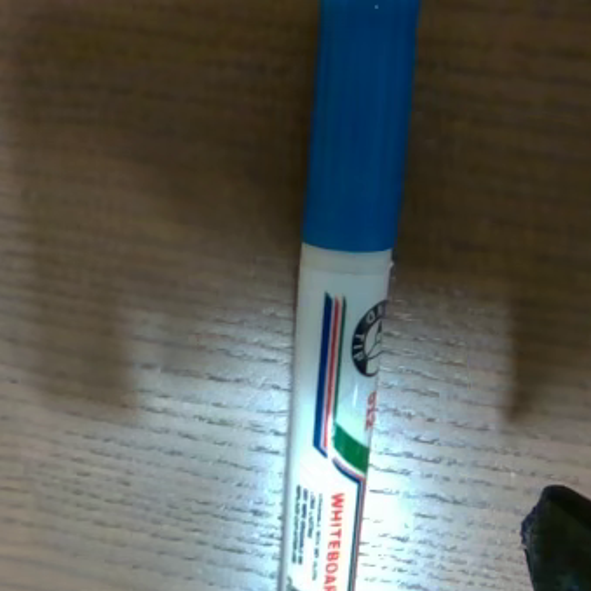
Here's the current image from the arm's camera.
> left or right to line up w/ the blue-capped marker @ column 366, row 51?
Easy: right.
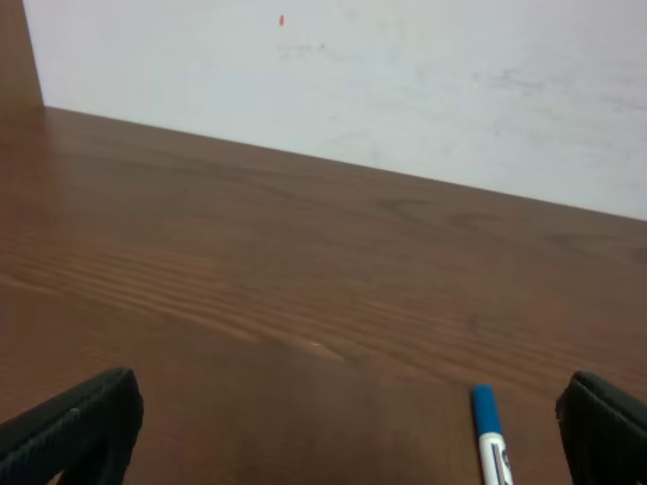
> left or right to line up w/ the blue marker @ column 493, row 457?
Easy: right.
